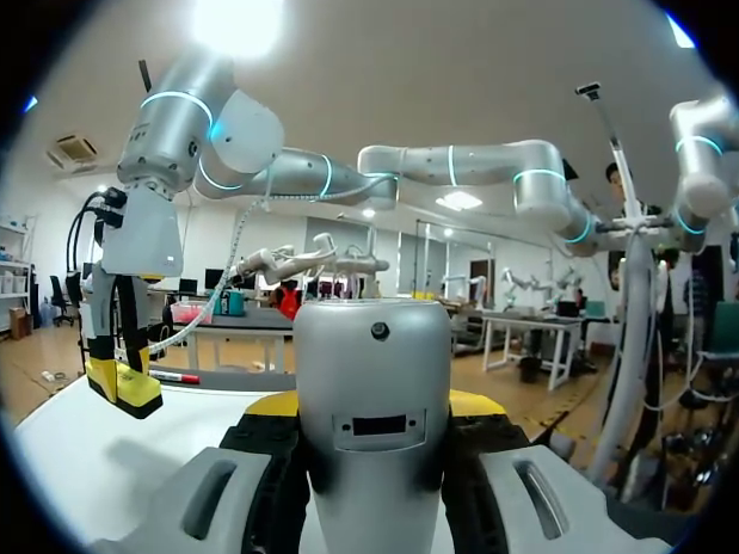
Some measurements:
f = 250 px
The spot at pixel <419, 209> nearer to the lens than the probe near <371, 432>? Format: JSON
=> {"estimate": false}
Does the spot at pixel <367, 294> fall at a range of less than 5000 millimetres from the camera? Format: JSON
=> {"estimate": true}
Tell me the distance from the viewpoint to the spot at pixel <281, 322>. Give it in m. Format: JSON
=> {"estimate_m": 1.463}
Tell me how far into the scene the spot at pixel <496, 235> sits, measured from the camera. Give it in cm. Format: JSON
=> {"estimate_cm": 458.4}
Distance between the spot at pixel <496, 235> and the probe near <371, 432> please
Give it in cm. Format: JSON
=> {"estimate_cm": 525.5}
